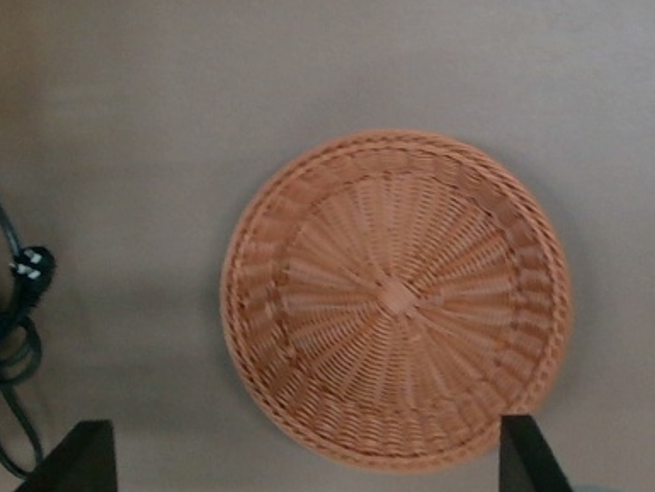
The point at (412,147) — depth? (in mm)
The point at (412,147) sits about 536 mm away.
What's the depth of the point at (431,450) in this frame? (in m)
Its depth is about 0.58 m.
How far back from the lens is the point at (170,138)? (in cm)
Around 62 cm.
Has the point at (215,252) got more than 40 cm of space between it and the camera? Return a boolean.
True
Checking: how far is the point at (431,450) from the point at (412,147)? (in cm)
My estimate is 26 cm.
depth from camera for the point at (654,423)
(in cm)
About 59 cm from the camera.
